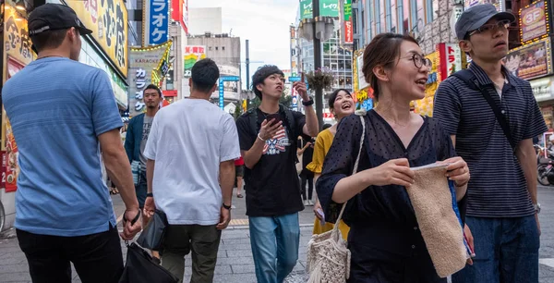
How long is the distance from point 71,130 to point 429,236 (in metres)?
1.66

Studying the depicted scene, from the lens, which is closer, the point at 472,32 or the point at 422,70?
the point at 422,70

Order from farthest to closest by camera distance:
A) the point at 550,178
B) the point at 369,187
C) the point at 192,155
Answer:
the point at 550,178, the point at 192,155, the point at 369,187

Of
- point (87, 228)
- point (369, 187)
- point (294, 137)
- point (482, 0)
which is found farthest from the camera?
point (482, 0)

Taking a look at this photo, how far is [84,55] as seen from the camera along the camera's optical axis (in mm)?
13039

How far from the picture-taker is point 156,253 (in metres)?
5.31

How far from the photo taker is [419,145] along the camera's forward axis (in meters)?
2.00

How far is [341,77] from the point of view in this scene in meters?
74.8

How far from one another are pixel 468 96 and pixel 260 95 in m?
2.06

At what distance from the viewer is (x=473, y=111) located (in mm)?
2414

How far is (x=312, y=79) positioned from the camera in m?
8.12

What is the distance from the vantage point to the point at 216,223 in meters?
3.27

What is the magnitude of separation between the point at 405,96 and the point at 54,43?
171cm

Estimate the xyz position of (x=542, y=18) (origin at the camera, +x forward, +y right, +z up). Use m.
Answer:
(19.31, 10.39, 4.83)

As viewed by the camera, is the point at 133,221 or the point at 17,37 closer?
the point at 133,221

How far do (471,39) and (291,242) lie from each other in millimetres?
2013

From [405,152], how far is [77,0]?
12.2m

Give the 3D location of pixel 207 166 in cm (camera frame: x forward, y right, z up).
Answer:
(328, -46, -17)

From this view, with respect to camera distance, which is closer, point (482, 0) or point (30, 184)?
point (30, 184)

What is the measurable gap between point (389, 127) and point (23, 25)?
872cm

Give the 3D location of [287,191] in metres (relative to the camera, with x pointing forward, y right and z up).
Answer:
(3.77, 0.08, -0.38)

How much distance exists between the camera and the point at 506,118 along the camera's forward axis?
7.89 feet

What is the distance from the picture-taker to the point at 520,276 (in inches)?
92.9
